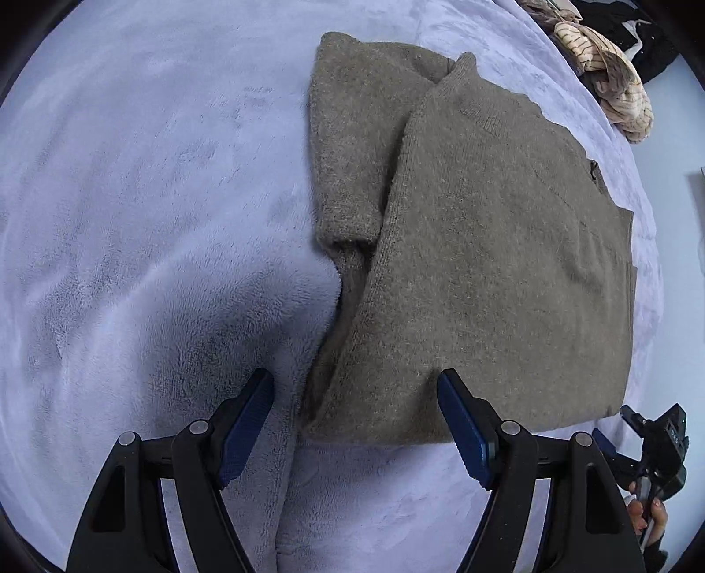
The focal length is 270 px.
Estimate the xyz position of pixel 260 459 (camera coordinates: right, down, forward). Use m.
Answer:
(-0.045, 0.076, 0.109)

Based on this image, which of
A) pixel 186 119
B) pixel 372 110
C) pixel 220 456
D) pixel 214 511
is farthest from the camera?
pixel 372 110

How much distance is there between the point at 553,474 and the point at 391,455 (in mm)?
94

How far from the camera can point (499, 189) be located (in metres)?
0.148

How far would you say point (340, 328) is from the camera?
4.62 inches

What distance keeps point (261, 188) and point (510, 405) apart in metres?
0.188

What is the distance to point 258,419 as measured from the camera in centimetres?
9.2

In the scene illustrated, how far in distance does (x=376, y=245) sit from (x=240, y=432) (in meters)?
0.093

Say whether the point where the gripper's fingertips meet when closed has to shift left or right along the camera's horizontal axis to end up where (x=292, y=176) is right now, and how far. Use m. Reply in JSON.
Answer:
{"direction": "left", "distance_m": 0.029}

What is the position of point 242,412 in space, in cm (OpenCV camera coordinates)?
(-3.8, 3.8, 8.1)

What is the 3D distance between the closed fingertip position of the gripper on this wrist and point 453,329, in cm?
5.4

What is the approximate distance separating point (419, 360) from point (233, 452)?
0.288 feet

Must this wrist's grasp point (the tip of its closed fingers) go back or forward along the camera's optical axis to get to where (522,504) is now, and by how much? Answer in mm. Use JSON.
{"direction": "back", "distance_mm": 90}

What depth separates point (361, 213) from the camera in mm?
116

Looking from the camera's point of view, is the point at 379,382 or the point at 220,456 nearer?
the point at 220,456

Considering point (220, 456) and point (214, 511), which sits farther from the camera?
point (220, 456)

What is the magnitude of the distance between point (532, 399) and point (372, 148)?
0.190 m

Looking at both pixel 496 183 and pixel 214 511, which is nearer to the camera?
pixel 214 511

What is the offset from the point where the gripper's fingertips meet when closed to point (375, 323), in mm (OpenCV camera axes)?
(9, -25, -15)

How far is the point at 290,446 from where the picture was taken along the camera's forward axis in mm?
115

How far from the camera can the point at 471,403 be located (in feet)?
0.286

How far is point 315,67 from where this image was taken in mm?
117

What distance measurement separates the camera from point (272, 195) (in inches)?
4.45

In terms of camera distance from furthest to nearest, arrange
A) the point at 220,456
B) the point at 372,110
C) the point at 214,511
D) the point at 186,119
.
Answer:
the point at 372,110, the point at 186,119, the point at 220,456, the point at 214,511

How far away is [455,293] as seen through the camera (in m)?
0.133

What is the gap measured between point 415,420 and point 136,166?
0.609 ft

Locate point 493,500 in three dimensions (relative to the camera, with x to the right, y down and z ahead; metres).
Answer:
(0.033, 0.047, 0.045)
